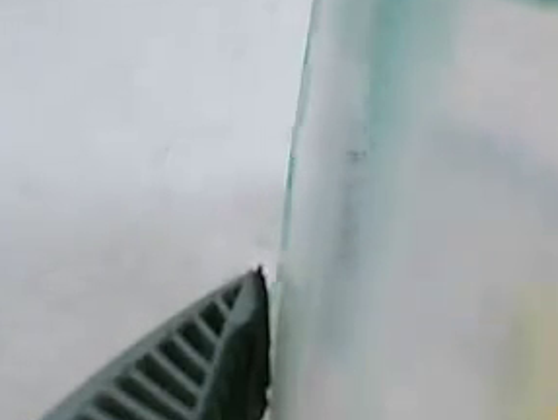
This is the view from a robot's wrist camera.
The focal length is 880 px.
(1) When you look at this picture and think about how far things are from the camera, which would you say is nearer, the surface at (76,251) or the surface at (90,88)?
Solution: the surface at (76,251)
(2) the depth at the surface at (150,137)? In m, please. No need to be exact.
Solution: roughly 0.33 meters
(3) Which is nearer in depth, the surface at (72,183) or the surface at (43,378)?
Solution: the surface at (43,378)
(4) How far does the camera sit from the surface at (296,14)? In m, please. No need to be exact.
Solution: roughly 0.36 meters
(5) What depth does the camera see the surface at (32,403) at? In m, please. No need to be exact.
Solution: roughly 0.26 meters
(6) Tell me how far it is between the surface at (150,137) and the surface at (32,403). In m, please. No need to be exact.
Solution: roughly 0.11 meters
